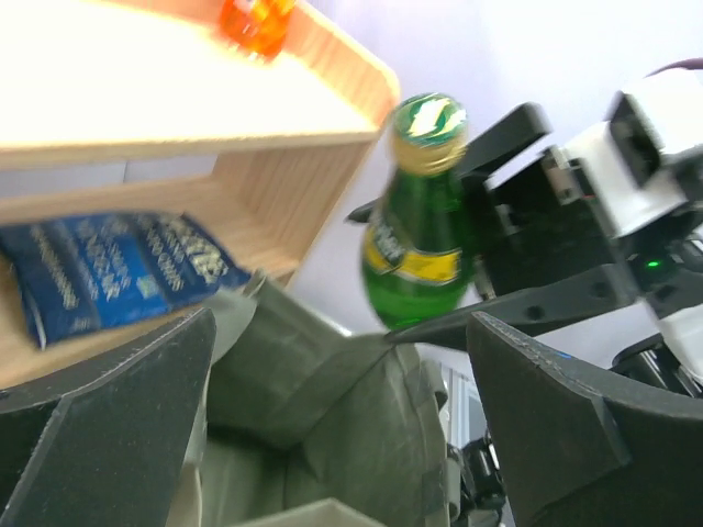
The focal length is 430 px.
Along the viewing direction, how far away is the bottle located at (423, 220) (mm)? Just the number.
196

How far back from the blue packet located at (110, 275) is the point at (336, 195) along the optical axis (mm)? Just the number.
122

